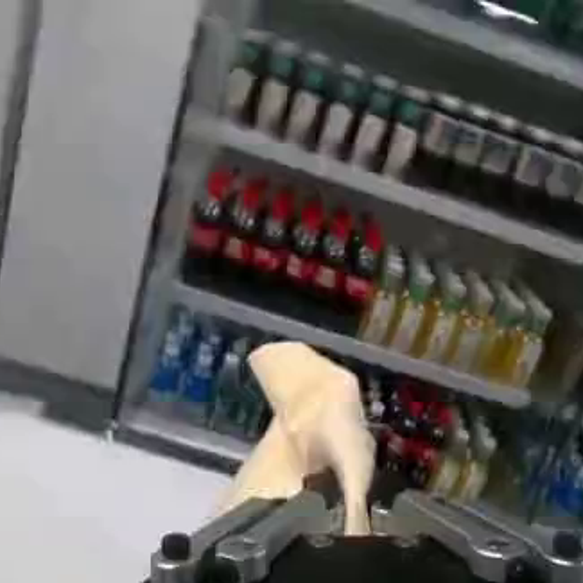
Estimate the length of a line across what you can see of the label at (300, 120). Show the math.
Real size ≈ 10.9 cm
Endpoints: (293, 142), (310, 91)
Apparent size = sqrt((310 - 293)^2 + (142 - 91)^2) = 54 px
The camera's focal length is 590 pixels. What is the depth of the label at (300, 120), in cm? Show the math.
Distance from the camera = focal length * real size / apparent size = 590 * 10.9 / 54 = 119.1 cm
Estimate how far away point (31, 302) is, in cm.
198.0
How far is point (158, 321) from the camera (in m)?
1.404
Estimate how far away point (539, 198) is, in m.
1.329
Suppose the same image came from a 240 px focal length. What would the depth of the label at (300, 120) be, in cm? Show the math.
Distance from the camera = focal length * real size / apparent size = 240 * 10.9 / 54 = 48.4 cm
